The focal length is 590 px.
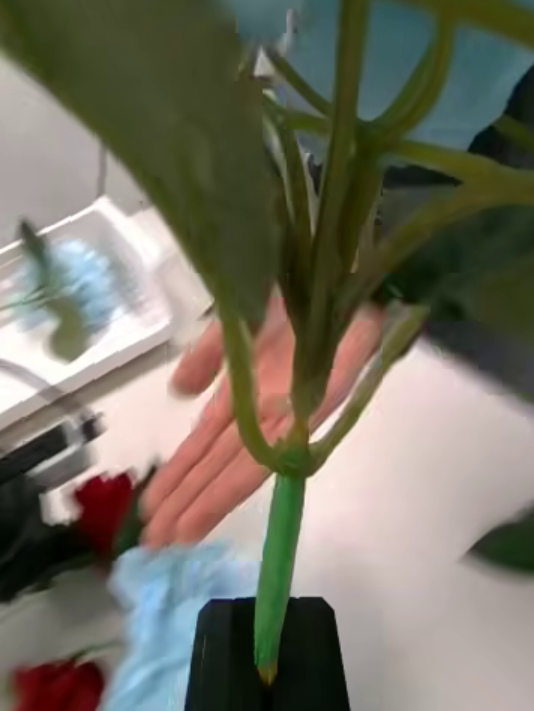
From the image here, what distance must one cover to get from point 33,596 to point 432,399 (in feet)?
1.321

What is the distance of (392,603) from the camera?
1.436ft

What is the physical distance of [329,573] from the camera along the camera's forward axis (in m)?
0.468

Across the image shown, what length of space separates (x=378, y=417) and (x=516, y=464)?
0.424ft

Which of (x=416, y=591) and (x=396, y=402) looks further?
(x=396, y=402)

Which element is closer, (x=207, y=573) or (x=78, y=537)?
(x=207, y=573)

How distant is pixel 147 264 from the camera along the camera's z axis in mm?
696

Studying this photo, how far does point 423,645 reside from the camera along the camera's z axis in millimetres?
411

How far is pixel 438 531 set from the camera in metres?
0.470

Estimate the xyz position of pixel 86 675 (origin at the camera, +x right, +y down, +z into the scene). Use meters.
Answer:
(-0.121, 0.214, 0.400)

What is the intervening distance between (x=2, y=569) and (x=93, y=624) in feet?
0.334

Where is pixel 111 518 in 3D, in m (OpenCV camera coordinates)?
(-0.121, 0.126, 0.462)

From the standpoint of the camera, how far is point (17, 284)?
0.857m

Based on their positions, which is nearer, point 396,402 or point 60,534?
point 60,534

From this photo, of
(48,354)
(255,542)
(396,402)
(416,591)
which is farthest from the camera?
(48,354)

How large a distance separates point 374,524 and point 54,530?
25.4 centimetres

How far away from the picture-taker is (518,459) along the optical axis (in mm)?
499

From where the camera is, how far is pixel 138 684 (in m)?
0.317

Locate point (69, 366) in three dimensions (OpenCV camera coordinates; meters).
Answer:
(-0.253, 0.014, 0.754)

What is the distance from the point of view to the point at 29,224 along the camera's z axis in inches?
32.04

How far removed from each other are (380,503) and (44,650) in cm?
29.7

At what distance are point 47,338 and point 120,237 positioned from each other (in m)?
0.179

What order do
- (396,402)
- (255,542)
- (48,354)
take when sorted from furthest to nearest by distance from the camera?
(48,354), (396,402), (255,542)
